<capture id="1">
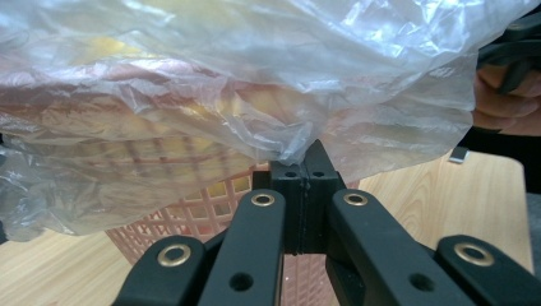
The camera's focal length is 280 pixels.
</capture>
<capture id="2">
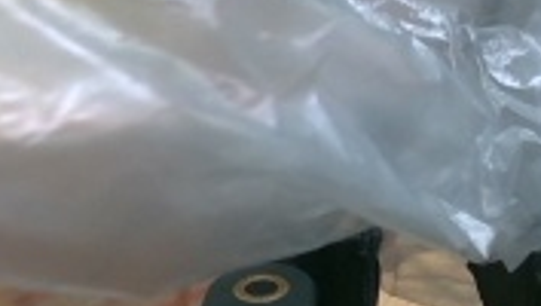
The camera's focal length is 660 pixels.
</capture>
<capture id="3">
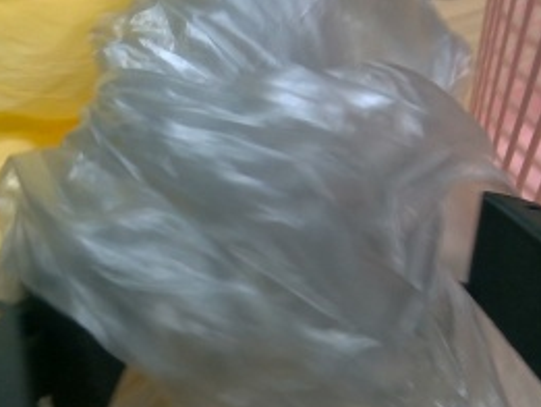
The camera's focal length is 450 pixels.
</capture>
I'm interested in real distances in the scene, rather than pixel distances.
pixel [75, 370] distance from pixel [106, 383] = 0.5cm.
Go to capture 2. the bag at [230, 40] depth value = 7.4cm.
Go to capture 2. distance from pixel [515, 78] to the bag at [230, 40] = 3.4cm.
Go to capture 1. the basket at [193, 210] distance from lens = 16.6cm.
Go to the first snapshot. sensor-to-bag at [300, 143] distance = 9.8cm.
